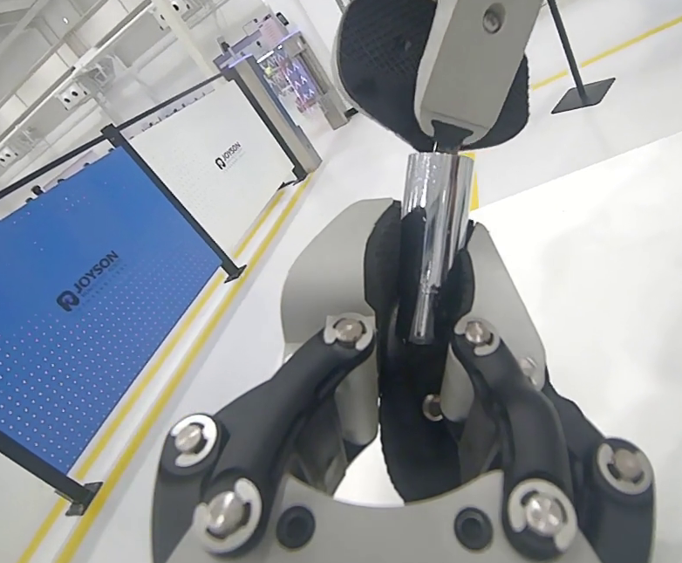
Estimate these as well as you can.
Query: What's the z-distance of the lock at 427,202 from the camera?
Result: The camera is 0.11 metres from the lock at 427,202.
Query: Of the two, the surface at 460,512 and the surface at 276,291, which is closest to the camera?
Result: That's the surface at 460,512.
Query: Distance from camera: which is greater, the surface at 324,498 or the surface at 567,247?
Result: The surface at 567,247 is deeper.
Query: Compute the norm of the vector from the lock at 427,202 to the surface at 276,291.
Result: Roughly 2.36 metres.
